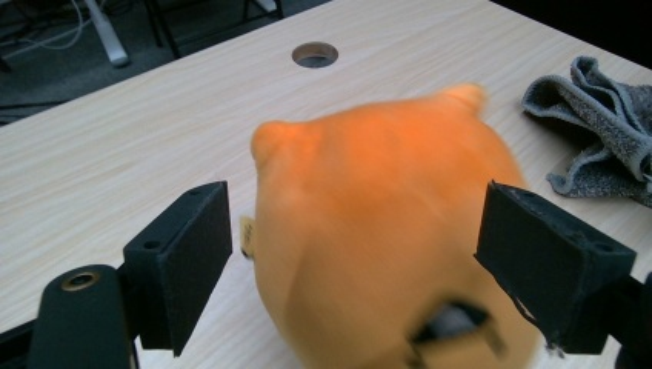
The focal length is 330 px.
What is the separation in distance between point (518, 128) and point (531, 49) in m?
0.133

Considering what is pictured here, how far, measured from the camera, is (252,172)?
261 millimetres

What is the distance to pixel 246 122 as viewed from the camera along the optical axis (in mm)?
295

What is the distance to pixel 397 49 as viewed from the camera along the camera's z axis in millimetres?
360

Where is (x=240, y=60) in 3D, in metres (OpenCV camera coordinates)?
(-0.090, -0.131, 0.352)

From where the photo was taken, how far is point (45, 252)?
8.72 inches

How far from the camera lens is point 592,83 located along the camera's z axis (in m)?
0.266

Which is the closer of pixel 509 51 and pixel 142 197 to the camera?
pixel 142 197

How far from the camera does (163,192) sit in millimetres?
250

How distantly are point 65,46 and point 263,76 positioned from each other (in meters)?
1.730

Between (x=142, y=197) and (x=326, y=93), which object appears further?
(x=326, y=93)

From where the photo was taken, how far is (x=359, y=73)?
0.336 meters

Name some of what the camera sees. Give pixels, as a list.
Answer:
- toy (385, 231)

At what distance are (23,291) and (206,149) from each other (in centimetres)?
14.8

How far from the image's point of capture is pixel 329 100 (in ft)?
1.019

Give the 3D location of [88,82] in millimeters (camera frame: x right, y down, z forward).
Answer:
(-985, -425, 1370)

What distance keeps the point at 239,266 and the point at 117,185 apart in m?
0.123

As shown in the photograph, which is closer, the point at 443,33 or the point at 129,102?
the point at 129,102
